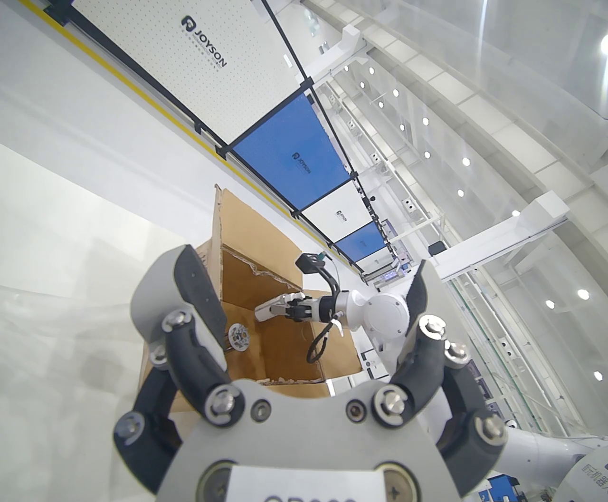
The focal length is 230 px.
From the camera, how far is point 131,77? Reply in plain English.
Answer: Roughly 1.63 m from the viewpoint.
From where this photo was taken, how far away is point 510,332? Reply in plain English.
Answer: Roughly 5.64 m from the viewpoint.
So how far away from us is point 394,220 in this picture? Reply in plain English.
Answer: 6.62 m, roughly.
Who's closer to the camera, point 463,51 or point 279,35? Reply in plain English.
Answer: Point 279,35 is closer.
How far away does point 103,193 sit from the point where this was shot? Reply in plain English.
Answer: It's roughly 1.06 m from the lens.
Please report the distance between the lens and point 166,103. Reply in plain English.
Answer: Roughly 1.88 m from the viewpoint.
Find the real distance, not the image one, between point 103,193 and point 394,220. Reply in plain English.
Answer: Approximately 6.62 m.
